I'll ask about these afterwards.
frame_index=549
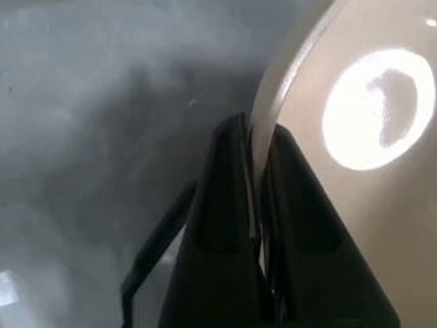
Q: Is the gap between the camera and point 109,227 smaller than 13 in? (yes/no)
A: No
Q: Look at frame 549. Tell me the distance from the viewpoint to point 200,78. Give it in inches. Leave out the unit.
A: 25.5
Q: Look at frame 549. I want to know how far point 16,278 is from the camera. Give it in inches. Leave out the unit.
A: 26.3
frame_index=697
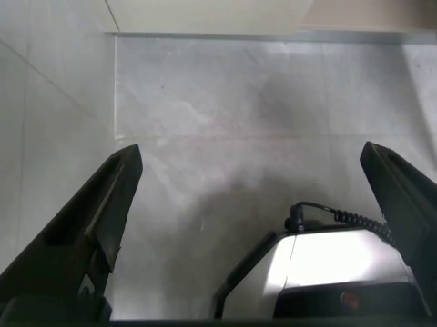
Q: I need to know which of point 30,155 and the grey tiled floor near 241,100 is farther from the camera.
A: grey tiled floor near 241,100
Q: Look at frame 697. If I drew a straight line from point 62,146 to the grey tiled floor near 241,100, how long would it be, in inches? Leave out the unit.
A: 18.7
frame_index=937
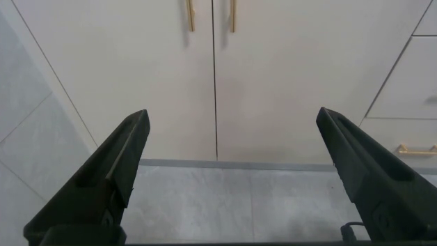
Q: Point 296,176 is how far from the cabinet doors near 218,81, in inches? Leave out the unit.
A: 20.7
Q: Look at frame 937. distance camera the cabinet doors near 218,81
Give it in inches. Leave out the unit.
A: 21.9
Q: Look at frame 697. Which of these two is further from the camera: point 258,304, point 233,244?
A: point 233,244
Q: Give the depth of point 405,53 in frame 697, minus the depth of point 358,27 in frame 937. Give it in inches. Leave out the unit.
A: 15.9
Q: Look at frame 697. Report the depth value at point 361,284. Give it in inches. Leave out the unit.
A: 19.9
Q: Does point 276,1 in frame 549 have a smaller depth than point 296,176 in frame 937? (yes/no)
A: Yes
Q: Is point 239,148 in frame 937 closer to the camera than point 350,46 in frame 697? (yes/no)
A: Yes
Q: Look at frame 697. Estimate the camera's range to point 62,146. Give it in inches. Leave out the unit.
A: 18.5
